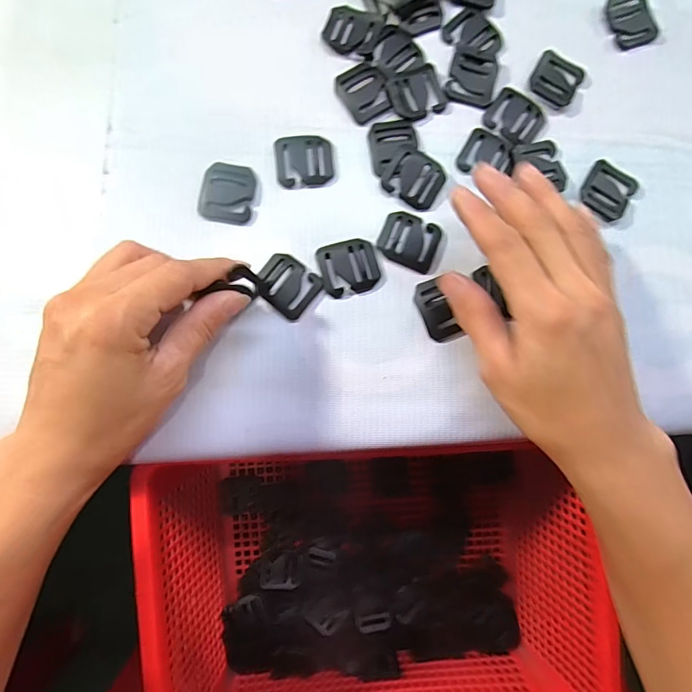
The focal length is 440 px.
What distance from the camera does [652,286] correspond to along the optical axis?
272mm

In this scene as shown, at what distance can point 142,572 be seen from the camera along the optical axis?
0.271 metres

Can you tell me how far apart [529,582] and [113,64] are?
48.2 centimetres

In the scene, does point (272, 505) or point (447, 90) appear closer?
point (447, 90)

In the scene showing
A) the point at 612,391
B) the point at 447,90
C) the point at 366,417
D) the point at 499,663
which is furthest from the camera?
the point at 499,663

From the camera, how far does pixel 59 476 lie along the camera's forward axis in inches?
7.36

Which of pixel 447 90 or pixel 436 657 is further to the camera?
pixel 436 657

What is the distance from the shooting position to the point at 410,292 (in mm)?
263

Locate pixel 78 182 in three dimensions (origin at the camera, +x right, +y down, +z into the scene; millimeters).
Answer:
(-159, -98, 264)

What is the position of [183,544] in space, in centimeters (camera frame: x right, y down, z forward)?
(-11.6, 14.1, 31.4)

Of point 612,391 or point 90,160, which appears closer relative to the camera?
point 612,391

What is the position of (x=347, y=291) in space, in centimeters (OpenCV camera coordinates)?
(0.1, -3.2, 26.1)

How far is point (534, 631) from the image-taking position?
1.184 feet

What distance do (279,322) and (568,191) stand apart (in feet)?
0.643

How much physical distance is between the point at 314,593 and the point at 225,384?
0.221 metres

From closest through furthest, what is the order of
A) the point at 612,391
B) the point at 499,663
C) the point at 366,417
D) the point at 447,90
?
the point at 612,391, the point at 366,417, the point at 447,90, the point at 499,663

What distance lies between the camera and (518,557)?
0.376 m

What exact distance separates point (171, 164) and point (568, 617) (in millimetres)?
416

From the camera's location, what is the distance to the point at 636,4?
0.961ft

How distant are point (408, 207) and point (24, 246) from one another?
0.778 ft

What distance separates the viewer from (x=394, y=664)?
0.365 m

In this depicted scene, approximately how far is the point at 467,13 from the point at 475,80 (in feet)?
0.153

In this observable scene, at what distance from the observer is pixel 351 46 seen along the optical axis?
0.281 m
